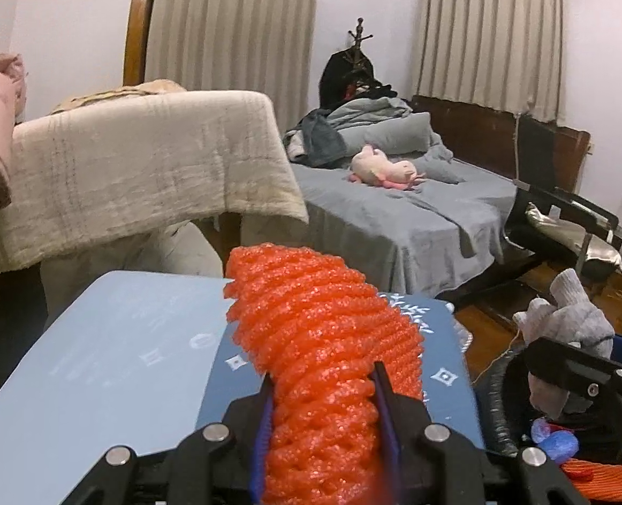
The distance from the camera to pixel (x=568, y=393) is 3.9 in.
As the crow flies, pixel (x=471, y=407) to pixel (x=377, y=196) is 36.3 in.
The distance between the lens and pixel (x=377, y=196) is 44.9 in.
